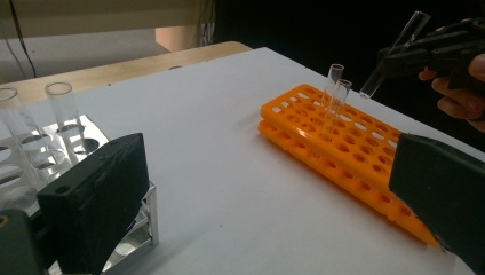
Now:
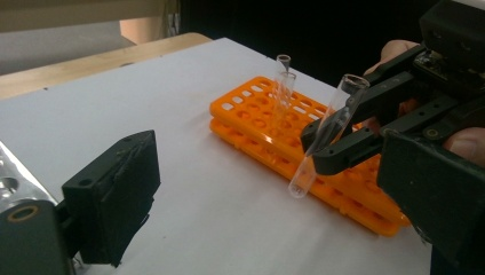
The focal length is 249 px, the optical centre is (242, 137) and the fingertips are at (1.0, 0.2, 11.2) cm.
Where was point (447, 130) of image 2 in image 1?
out of view
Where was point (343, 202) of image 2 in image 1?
[391, 208]
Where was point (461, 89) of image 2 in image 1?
out of view
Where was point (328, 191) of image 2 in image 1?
[375, 197]
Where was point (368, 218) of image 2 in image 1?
[416, 225]
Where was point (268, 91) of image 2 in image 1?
[314, 98]
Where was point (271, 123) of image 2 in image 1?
[320, 128]
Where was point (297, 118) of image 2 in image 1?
[344, 126]
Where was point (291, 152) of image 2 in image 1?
[340, 157]
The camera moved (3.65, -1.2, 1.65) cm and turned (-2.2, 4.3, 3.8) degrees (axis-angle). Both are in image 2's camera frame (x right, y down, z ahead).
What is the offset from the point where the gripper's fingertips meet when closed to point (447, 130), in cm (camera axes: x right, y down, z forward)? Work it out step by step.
Same point in image 1: out of view, so can't triangulate
Estimated depth ≈ 14.4 cm
Right of the camera = (x − centre x) × depth / focal length = (447 − 242) × 14.4 / 249 = 11.9 cm
Down from the camera = (y − centre y) × depth / focal length = (130 − 137) × 14.4 / 249 = -0.4 cm
Offset = (right, down, depth) − fingertips = (11.9, -0.4, 14.4) − (1.0, 0.2, 11.2) = (10.9, -0.6, 3.2) cm
Between the fingers? no
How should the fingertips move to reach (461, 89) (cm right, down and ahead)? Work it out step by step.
Same point in image 1: out of view, so can't triangulate
Estimated depth ≈ 15.3 cm
Right of the camera ≈ 13.6 cm
Down from the camera ≈ -3.0 cm
Offset = (right, down, depth) − fingertips = (13.6, -3.0, 15.3) − (1.0, 0.2, 11.2) = (12.6, -3.2, 4.1) cm
Between the fingers? no
